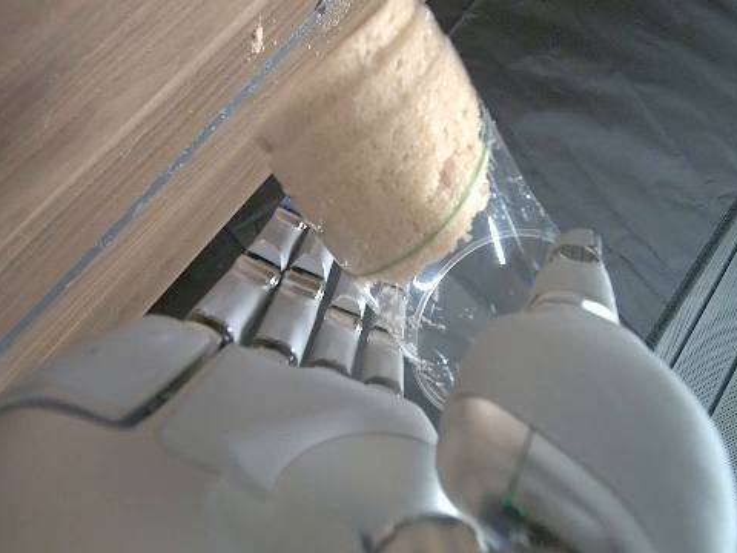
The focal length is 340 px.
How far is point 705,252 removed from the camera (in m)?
0.81

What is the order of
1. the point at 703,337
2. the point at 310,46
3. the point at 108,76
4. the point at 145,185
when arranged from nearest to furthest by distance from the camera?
the point at 108,76 < the point at 145,185 < the point at 310,46 < the point at 703,337

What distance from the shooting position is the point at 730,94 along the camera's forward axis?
0.84 m

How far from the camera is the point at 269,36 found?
0.32 metres

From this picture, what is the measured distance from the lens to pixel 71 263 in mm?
292

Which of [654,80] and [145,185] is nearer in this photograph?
[145,185]

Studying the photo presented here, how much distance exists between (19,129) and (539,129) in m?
0.81

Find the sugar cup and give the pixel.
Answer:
(387,169)

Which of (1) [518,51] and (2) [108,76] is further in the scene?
(1) [518,51]

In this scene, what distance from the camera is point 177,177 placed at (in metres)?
0.35

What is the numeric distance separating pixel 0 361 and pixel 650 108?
117.0cm

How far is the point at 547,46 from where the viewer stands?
0.75 metres

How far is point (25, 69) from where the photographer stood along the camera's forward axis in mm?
164

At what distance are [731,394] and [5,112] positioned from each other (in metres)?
1.91

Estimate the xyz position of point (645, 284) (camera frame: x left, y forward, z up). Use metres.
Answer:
(-0.636, 0.781, -0.019)

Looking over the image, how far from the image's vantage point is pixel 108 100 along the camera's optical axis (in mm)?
214

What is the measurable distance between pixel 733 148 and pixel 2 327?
1.35 metres

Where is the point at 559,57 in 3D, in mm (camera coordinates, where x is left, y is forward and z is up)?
(-414, 753, 437)
